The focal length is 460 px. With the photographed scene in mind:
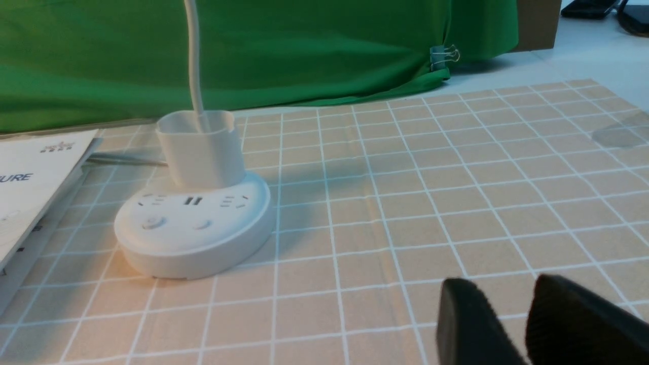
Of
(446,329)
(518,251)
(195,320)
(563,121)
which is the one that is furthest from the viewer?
(563,121)

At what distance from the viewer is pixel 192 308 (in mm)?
338

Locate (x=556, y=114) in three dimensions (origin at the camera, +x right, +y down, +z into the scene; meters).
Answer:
(0.276, -0.086, 0.547)

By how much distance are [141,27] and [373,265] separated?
434 mm

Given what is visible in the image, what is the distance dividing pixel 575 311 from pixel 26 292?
0.39 m

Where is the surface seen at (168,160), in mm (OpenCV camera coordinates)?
(-139, -23, 411)

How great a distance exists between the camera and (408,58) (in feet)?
2.05

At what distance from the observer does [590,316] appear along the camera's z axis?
9.7cm

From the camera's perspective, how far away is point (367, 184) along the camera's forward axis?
455 mm

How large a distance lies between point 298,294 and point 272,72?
0.36 metres

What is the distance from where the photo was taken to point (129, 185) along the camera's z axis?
48.7 cm

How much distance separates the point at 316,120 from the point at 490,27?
0.29 metres

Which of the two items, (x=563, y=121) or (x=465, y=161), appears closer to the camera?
(x=465, y=161)

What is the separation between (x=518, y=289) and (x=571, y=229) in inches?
3.45

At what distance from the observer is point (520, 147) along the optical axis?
49.0 cm

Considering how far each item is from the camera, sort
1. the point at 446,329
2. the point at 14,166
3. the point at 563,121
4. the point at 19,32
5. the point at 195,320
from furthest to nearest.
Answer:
1. the point at 19,32
2. the point at 563,121
3. the point at 14,166
4. the point at 195,320
5. the point at 446,329

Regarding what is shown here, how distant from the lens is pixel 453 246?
372mm

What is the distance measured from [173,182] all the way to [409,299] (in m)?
0.24

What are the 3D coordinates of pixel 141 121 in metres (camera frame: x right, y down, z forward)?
(-0.244, -0.088, 0.618)

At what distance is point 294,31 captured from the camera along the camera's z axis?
59.3 cm

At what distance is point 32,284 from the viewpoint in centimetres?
37.1

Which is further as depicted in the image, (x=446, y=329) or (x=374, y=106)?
(x=374, y=106)

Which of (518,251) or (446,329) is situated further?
(518,251)
